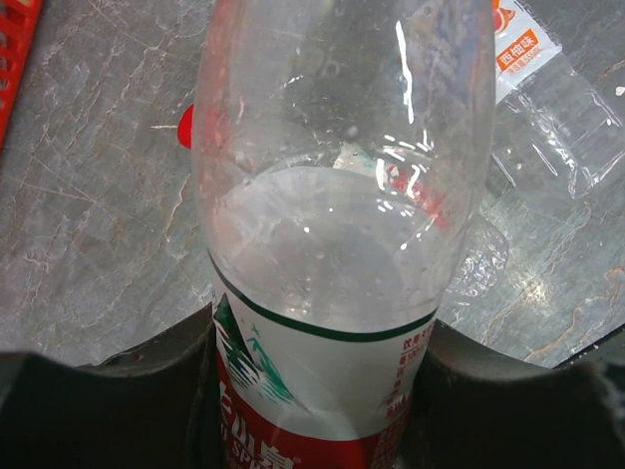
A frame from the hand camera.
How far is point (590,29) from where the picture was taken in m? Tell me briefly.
0.268 m from the camera.
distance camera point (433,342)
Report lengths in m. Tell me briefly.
Somewhere near 0.086 m.
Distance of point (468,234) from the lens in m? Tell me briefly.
Close to 0.288 m.
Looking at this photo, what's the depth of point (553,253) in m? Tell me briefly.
Looks like 0.288 m.
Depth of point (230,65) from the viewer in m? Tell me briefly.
0.279 m or so.
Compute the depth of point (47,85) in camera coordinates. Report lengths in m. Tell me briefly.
Around 0.299 m.
